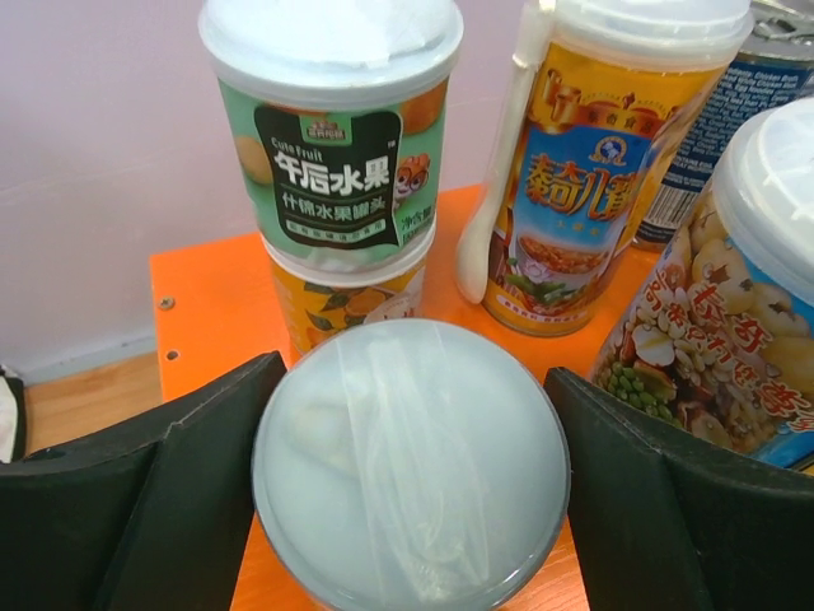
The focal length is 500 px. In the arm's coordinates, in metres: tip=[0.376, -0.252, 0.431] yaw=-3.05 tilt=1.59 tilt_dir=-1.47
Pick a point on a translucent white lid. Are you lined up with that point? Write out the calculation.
Translucent white lid: pixel (411, 474)
Going straight down, the gripper lands at: (412, 371)
Offset right in the image ≈ 0.000 m
Offset up in the image ≈ -0.039 m
Image right, in the arm's axes = (cos(yaw), sin(yaw)) = (cos(-3.05), sin(-3.05)) = (-0.996, -0.091)
Image up, in the arm's axes = (-sin(yaw), cos(yaw)) = (0.091, -0.996)
Move = offset right × image right + offset up × image up = 0.000 × (-0.996, -0.091) + (-0.039) × (0.091, -0.996) = (-0.004, 0.039) m
Target = tip + move = (0.376, -0.252) + (-0.004, 0.039) = (0.372, -0.213) m
Distance to move = √((-0.004)² + 0.039²) = 0.039 m
Lined up (within 0.02 m)? 0.039 ≥ 0.02, so no
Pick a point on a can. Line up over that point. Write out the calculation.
Can: pixel (770, 75)
Going straight down, the gripper lands at: (412, 371)
Offset right in the image ≈ 0.143 m
Offset up in the image ≈ 0.126 m
Image right, in the arm's axes = (cos(yaw), sin(yaw)) = (cos(-3.05), sin(-3.05)) = (-0.996, -0.091)
Image up, in the arm's axes = (-sin(yaw), cos(yaw)) = (0.091, -0.996)
Move = offset right × image right + offset up × image up = 0.143 × (-0.996, -0.091) + 0.126 × (0.091, -0.996) = (-0.131, -0.139) m
Target = tip + move = (0.376, -0.252) + (-0.131, -0.139) = (0.245, -0.391) m
Distance to move = √((-0.131)² + (-0.139)²) = 0.191 m
Already lined up (within 0.02 m)? 0.191 ≥ 0.02, so no
